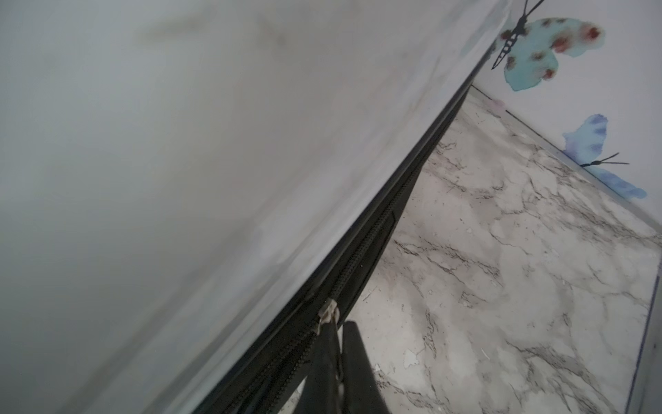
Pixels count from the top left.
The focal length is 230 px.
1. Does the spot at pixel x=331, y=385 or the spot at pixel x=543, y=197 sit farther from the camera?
The spot at pixel x=543, y=197.
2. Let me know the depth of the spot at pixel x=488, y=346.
24.0 cm.
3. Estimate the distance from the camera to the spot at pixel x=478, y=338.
24.0 cm.
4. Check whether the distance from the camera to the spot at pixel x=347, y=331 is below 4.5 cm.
No.
